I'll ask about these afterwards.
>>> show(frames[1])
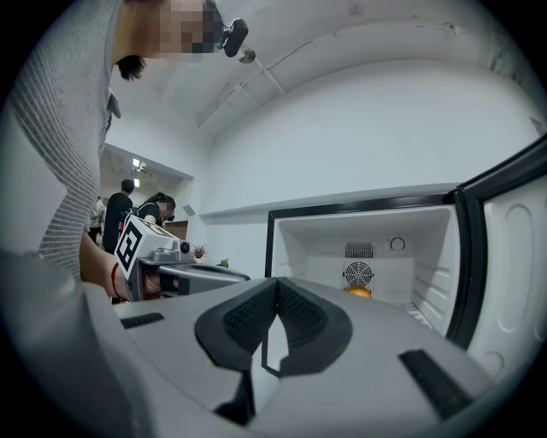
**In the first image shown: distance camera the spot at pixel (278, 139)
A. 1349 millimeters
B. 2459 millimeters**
A.

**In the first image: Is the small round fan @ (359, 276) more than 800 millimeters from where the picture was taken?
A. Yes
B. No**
B.

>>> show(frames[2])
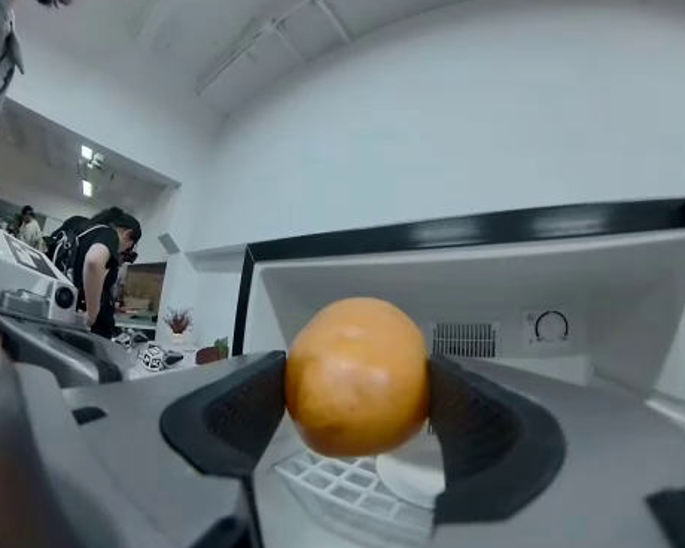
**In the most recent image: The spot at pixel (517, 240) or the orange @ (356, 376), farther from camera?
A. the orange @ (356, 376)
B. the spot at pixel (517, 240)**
B.

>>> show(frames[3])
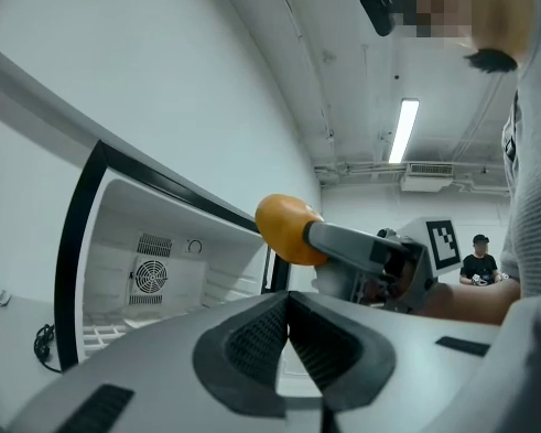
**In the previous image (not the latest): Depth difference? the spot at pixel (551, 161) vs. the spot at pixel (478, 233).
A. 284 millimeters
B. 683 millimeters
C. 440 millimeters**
C.

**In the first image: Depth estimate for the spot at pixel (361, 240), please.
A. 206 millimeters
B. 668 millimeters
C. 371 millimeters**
C.

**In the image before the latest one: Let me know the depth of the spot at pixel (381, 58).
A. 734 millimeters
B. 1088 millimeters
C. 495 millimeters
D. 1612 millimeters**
B.

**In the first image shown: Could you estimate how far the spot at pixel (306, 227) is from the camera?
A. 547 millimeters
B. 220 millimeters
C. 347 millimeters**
C.

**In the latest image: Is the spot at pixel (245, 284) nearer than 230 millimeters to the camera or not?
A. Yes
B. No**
B.

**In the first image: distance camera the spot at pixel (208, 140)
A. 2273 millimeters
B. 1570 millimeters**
A.

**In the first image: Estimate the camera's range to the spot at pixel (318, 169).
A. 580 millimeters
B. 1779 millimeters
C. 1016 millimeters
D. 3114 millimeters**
C.

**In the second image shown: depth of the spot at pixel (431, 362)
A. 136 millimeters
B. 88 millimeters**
B.

